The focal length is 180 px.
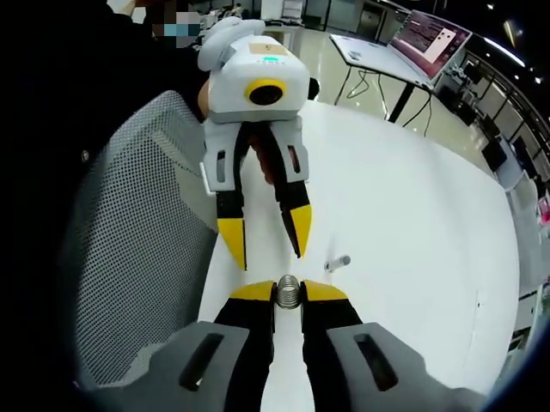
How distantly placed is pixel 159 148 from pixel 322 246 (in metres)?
0.249

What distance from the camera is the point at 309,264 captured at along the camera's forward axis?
234 millimetres

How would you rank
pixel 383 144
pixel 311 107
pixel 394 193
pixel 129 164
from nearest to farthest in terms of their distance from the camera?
pixel 129 164, pixel 394 193, pixel 383 144, pixel 311 107

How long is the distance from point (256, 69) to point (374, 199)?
279 mm

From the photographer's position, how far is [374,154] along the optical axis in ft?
1.114

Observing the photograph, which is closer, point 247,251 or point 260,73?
point 260,73

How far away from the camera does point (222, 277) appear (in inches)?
8.69

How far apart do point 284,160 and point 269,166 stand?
0.032 m

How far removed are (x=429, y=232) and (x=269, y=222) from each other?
30.4cm

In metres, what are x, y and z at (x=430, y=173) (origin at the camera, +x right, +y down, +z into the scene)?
(0.367, -0.076, 0.333)

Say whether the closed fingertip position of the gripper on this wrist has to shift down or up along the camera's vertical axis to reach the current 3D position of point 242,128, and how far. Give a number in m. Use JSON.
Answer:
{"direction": "up", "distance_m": 0.127}

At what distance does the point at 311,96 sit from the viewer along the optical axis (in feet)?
2.911

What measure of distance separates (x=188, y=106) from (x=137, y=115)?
0.071 m

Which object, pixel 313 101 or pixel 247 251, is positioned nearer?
pixel 247 251

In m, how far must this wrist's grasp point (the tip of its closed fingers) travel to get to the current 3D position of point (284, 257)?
0.113

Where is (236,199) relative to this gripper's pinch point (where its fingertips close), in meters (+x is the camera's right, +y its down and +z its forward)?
(-0.040, -0.066, 0.018)

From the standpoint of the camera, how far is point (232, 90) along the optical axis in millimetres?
95

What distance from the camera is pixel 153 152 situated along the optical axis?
0.546ft

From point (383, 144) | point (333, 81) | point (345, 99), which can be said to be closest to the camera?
point (383, 144)

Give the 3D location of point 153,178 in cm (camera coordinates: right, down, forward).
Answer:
(-15.0, -3.1, 17.4)

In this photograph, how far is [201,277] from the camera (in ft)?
0.824

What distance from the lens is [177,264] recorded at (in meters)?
0.210

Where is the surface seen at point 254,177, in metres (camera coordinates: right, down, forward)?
(-0.043, -0.045, 0.297)

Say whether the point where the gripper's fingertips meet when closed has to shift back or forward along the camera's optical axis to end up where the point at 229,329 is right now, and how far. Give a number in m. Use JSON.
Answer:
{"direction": "back", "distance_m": 0.070}

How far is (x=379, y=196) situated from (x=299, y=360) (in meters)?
0.289

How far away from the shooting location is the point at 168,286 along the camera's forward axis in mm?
191

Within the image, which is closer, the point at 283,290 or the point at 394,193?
the point at 283,290
